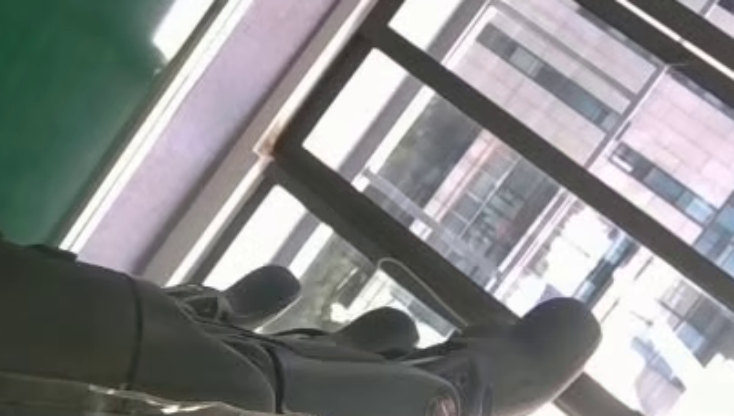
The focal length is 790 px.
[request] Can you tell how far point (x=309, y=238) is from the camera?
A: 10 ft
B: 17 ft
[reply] A
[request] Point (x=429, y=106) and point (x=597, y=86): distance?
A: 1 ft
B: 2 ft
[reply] B
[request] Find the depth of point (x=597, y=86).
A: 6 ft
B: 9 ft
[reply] B
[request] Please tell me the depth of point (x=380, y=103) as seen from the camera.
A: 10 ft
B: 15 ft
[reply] A
